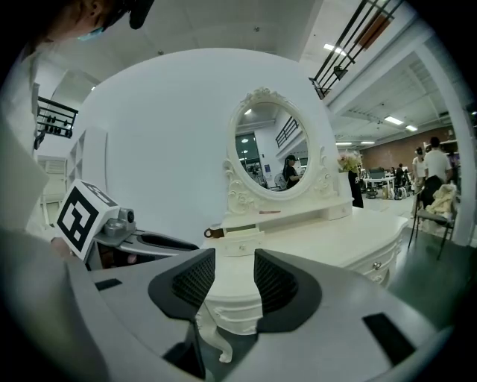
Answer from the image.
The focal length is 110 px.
Is the drawer near (241, 244) less than 31cm from the camera? (yes/no)
Answer:
no
Which has the larger depth value, the surface at (145, 256) or the surface at (141, 174)?
Answer:
the surface at (141, 174)
distance camera the surface at (132, 192)
Measure in cm.
Answer:
69.2cm
distance from the surface at (155, 175) to the drawer near (241, 244) in cm?
Answer:
72.6cm
Tell me the distance from the viewpoint to the surface at (149, 257). Measure in cm.
Answer:
9.1cm
